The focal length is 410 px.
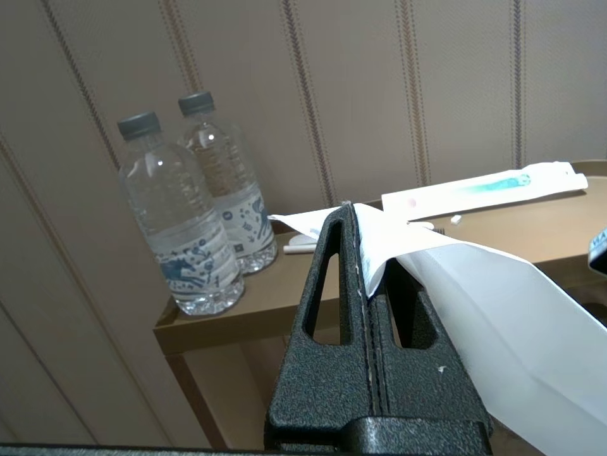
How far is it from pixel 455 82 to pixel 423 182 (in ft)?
0.404

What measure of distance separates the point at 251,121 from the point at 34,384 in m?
0.555

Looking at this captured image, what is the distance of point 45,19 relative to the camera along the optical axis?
0.450 meters

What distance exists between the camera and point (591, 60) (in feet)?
1.494

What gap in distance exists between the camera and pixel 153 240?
0.369 m

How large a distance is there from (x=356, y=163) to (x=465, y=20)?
195 millimetres

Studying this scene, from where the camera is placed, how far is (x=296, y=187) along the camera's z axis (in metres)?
0.521

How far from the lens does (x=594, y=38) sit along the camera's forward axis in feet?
1.464

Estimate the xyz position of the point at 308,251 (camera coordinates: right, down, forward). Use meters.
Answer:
(0.008, 0.025, 0.452)

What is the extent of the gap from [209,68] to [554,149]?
16.80 inches

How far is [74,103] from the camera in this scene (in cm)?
48.6

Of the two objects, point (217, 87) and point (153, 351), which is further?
point (153, 351)

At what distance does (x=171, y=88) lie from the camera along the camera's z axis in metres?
0.478

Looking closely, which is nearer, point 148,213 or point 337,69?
point 148,213

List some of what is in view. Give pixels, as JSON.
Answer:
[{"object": "printed bag", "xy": [522, 342]}]

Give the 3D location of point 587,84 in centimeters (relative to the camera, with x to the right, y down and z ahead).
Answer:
(33.5, -16.9, 46.6)

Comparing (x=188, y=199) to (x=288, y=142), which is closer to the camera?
(x=188, y=199)

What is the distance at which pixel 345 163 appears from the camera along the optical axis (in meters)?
0.509
